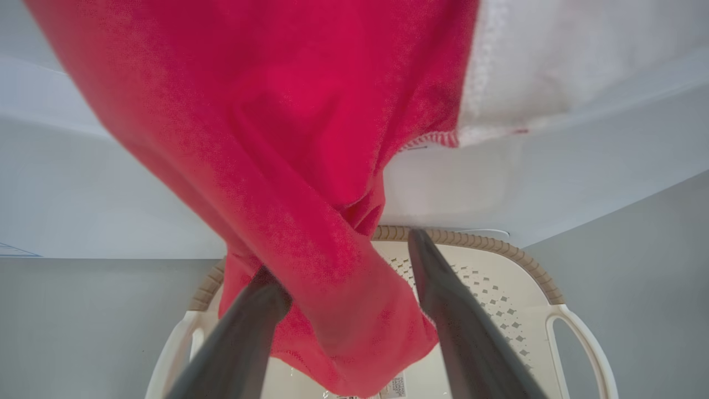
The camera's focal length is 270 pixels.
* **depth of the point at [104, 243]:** 26 cm
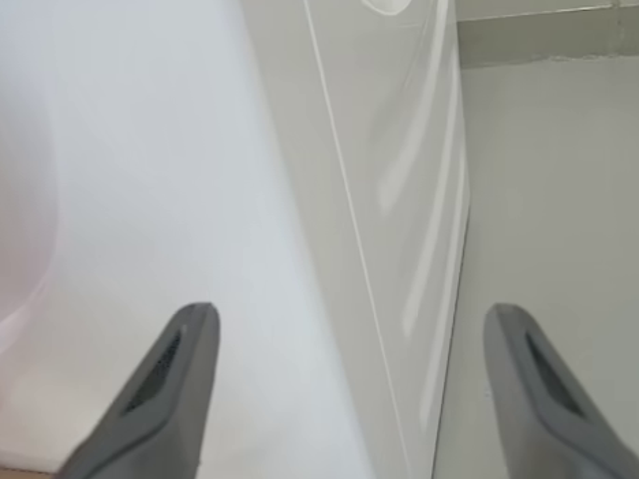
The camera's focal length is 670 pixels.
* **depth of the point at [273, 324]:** 27 cm
